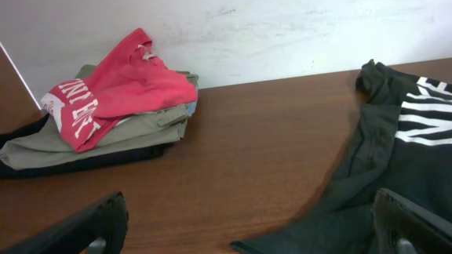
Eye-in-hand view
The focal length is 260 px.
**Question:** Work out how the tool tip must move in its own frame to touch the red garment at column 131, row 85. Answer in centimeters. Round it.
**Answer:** left: 21 centimeters, then down: 8 centimeters, then forward: 35 centimeters

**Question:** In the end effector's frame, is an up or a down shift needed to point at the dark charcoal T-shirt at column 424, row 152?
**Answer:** down

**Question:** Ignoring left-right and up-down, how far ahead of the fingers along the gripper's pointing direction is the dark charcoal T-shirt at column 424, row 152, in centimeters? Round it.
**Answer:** approximately 21 centimeters

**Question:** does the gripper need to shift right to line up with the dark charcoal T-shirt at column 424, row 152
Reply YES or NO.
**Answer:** YES

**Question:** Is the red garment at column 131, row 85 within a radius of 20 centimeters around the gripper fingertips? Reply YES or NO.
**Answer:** NO

